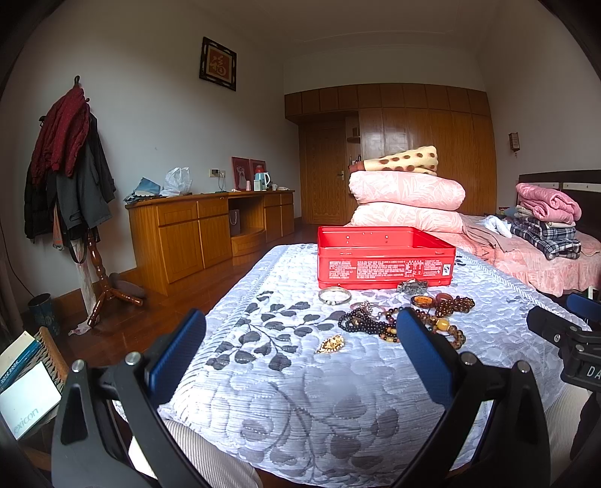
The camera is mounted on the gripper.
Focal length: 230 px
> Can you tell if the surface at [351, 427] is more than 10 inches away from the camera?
No
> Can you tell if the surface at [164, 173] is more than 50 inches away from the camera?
Yes
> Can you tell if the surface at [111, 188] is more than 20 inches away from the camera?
Yes
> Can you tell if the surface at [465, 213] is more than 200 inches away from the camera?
No
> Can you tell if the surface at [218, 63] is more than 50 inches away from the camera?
Yes
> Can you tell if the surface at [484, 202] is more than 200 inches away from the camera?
No
